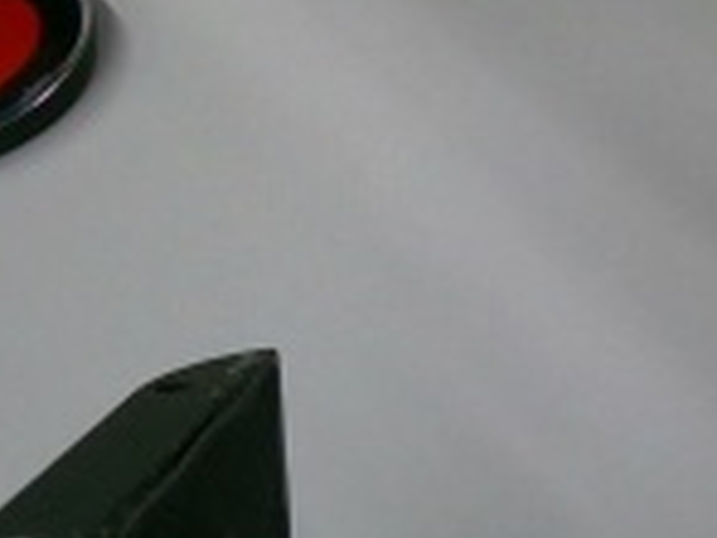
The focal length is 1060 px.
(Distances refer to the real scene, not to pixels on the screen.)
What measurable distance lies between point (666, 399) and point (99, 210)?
11.7 cm

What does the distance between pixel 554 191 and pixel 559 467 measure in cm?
5.8

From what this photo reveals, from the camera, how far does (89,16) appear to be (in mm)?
247

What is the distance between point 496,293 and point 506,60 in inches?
2.35

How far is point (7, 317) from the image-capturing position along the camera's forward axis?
208mm

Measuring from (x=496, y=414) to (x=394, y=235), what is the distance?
44 mm

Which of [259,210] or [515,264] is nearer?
[515,264]

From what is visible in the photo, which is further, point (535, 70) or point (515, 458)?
point (535, 70)

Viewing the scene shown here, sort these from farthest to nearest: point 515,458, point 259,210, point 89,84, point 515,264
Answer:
point 89,84, point 259,210, point 515,264, point 515,458

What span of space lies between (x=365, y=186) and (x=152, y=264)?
0.04 metres

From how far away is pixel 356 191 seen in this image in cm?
20.7

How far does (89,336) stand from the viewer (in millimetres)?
200

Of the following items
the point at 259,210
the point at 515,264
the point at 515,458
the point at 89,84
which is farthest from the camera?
the point at 89,84

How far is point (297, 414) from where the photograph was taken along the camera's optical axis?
0.18m

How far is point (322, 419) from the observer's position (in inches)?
7.01

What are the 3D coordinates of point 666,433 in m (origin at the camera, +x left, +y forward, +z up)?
(-0.049, 0.160, -0.026)

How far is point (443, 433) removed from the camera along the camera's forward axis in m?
0.17

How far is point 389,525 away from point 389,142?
8.2 cm

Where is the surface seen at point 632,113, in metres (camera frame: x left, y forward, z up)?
(-0.054, 0.204, 0.031)

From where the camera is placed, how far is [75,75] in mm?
239

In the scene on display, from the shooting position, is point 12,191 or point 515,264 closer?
point 515,264

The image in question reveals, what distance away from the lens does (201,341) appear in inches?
7.62

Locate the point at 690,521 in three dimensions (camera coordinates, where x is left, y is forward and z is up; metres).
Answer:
(-0.050, 0.151, -0.038)
